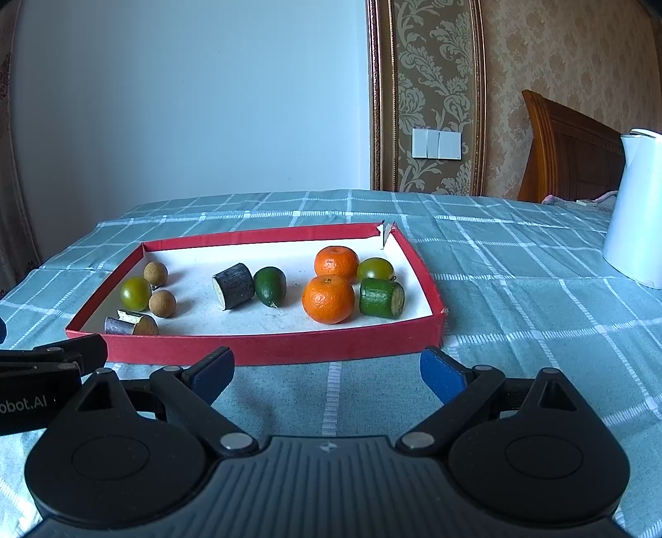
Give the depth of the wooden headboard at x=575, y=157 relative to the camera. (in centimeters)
86.3
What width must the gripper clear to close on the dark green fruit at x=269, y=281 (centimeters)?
2.8
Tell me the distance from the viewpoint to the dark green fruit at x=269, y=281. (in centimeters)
26.7
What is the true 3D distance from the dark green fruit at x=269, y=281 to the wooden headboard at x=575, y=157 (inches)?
50.3
